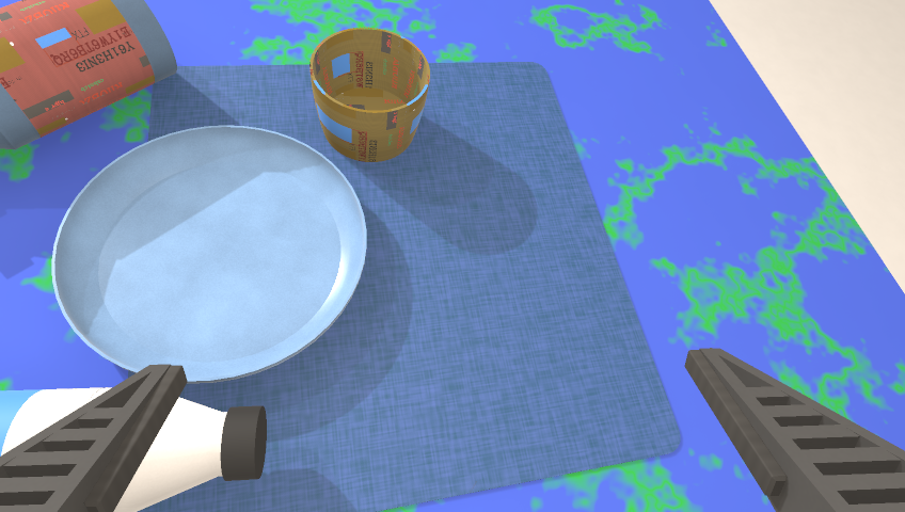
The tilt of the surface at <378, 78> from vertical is 8 deg.
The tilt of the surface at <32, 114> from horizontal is 87 deg.
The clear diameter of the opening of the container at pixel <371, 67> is 6.6 cm.
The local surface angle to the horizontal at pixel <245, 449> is 21 deg.
